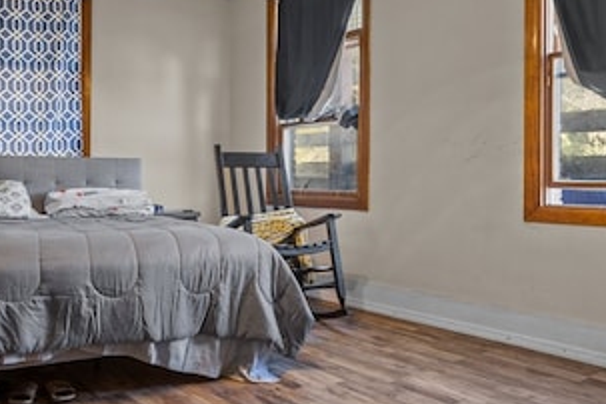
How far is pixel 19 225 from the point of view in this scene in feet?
9.95

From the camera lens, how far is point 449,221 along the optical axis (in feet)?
12.1

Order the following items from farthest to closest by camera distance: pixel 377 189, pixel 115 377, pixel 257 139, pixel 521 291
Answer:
pixel 257 139
pixel 377 189
pixel 521 291
pixel 115 377

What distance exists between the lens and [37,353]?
2.22m

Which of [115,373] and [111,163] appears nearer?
[115,373]

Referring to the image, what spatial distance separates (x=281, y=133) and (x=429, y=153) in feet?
4.96

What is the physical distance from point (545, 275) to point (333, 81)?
194 cm

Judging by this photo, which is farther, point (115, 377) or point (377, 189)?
point (377, 189)

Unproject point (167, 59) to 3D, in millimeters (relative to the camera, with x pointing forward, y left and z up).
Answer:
(5117, 1171, 1225)

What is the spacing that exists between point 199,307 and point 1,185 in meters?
2.07

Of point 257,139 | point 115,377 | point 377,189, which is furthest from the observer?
point 257,139

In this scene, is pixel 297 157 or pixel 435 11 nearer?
pixel 435 11

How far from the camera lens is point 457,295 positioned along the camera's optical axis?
3643 mm

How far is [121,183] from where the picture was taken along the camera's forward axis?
4485 millimetres

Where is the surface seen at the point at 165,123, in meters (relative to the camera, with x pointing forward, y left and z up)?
(5.13, 1.19, 0.68)

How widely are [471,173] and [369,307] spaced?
113cm

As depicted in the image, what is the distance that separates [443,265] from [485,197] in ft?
1.59

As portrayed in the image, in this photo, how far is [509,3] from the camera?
336cm

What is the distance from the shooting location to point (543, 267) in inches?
129

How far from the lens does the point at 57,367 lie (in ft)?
9.15

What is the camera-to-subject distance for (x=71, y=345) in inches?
89.0

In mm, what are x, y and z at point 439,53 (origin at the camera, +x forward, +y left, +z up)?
(3716, -782, 881)

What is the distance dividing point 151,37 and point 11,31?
3.74 feet
